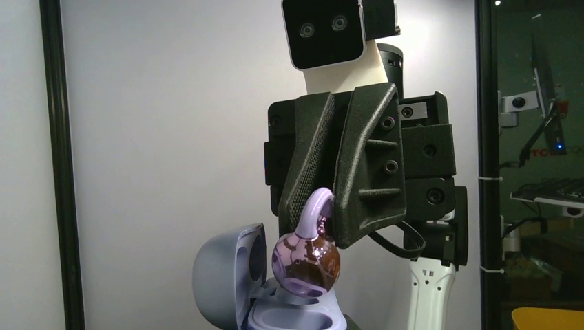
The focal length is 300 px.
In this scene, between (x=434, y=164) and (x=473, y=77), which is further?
(x=473, y=77)

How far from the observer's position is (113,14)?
0.734 meters

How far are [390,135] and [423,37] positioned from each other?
0.648m

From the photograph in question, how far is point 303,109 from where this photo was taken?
6.17 inches

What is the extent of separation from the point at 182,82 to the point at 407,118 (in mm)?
678

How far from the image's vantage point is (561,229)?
2.321 ft

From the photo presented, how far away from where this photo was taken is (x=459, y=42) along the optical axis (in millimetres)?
672

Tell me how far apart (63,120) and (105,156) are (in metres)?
0.132

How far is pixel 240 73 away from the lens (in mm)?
719

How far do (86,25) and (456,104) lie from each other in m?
0.916

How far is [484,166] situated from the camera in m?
0.660

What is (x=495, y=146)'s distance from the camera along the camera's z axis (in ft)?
2.123

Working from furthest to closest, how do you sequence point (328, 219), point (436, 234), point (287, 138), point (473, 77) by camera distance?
point (473, 77) → point (436, 234) → point (287, 138) → point (328, 219)

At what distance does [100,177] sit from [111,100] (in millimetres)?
198

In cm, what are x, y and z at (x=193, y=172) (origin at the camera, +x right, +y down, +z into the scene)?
(-24.9, 1.4, 74.2)

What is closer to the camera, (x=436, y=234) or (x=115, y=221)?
(x=436, y=234)

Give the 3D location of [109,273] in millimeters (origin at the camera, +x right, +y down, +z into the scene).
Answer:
(-484, 277, 774)

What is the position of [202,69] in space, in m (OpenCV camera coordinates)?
(-0.223, -0.238, 0.726)

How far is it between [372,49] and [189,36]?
0.672 meters

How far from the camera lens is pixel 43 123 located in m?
0.716

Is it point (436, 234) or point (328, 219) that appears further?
point (436, 234)

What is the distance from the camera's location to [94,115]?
2.464 feet

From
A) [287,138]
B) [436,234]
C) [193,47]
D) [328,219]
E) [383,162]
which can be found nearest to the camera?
[328,219]
